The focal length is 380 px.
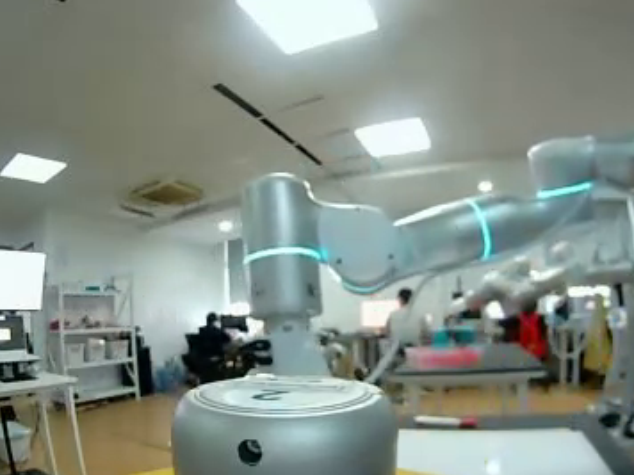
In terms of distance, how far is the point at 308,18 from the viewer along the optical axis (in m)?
1.844

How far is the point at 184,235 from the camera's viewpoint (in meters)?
5.927

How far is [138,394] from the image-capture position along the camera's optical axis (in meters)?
4.373

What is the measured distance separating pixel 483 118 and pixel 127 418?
4.599m

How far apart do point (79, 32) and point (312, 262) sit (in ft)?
7.260

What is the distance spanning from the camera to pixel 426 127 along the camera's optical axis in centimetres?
328.2

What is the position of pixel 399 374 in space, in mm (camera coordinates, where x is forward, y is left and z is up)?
(1562, -374, -595)

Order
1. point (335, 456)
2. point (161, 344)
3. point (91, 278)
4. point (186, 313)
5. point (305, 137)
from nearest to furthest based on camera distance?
point (335, 456)
point (305, 137)
point (91, 278)
point (161, 344)
point (186, 313)

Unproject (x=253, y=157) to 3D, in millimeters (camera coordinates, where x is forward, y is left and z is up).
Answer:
(3766, 628, 831)

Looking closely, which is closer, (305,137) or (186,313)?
(305,137)

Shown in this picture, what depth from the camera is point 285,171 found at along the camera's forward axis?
4.213m

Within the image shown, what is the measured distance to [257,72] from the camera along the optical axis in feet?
7.963

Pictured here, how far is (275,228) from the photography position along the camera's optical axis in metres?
0.461

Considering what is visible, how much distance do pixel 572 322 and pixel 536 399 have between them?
145.6 cm

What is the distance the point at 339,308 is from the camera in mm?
5476

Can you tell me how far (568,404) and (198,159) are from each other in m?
4.459

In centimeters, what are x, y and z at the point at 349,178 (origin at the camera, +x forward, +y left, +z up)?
(429.0, -37.7, 67.9)

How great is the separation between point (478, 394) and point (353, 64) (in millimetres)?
3386

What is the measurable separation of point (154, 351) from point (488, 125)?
5268mm

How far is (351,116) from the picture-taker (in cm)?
310.4

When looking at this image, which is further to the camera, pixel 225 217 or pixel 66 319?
pixel 225 217

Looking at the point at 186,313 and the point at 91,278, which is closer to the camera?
the point at 91,278

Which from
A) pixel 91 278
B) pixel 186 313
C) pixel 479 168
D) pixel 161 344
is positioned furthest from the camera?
pixel 186 313
